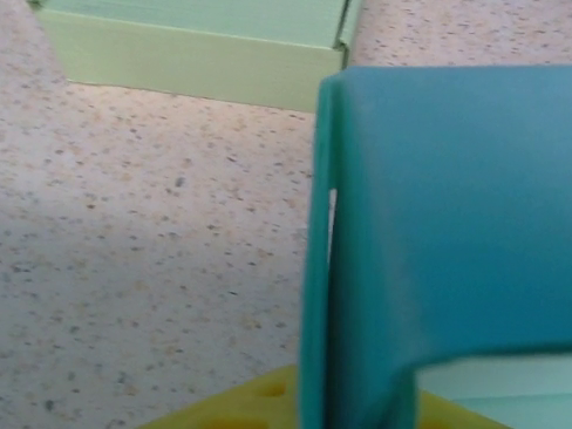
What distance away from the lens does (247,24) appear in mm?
213

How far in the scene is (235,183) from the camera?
0.717 feet

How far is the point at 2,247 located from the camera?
0.208m

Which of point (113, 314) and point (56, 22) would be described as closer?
point (113, 314)

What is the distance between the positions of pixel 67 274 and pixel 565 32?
297mm

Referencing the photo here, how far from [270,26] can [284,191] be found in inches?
2.99

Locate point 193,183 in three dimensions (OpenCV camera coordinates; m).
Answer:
(-0.043, -0.015, 0.220)

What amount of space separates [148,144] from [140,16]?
0.059 meters

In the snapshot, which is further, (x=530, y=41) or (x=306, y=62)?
(x=530, y=41)

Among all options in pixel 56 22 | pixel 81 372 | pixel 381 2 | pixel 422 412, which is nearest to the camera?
pixel 422 412

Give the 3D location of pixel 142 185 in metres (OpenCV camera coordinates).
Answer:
(-0.067, -0.013, 0.220)

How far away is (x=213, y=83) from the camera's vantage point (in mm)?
235

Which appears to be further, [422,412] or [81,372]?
[81,372]

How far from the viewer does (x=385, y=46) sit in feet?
0.851

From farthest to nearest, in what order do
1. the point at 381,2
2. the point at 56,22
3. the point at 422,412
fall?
the point at 381,2 > the point at 56,22 > the point at 422,412

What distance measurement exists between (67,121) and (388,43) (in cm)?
17.9

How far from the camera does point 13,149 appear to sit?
0.234 m

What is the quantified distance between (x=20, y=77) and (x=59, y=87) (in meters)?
0.024

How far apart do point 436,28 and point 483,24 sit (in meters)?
0.029

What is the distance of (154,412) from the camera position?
17.1 cm

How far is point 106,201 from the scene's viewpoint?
8.55 inches

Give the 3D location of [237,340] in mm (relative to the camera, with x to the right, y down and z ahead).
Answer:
(-19, 50, 182)

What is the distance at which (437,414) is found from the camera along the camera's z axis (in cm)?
6.7
